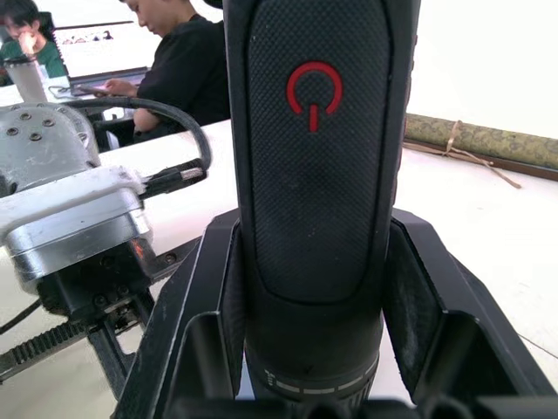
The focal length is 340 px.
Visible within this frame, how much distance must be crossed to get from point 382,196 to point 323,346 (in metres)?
0.04

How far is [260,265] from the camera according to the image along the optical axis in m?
0.07

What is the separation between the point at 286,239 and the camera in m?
0.07

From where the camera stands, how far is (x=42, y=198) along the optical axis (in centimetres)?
10.2

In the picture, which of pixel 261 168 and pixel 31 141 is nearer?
pixel 261 168

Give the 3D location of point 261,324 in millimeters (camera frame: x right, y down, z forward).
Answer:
(-4, 28, 82)

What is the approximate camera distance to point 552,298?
0.920ft

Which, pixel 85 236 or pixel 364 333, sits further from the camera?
pixel 85 236

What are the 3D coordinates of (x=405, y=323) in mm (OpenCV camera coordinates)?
(26, 23, 67)

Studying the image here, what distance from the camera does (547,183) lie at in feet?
1.47

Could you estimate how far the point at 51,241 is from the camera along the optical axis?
10.1 centimetres

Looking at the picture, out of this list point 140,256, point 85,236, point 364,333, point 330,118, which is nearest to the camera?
point 330,118

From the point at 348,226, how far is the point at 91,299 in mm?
107

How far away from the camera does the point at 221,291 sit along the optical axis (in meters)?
0.06

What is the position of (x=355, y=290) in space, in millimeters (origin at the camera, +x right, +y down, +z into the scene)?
(17, 18, 74)

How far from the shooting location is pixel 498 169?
49.2cm

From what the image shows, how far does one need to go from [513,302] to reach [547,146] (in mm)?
311

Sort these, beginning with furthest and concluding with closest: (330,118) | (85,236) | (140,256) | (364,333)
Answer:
1. (140,256)
2. (85,236)
3. (364,333)
4. (330,118)

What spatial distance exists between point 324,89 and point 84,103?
0.20 metres

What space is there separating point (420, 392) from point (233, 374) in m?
0.04

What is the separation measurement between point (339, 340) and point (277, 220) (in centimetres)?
3.3

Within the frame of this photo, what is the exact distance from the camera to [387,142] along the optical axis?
63mm
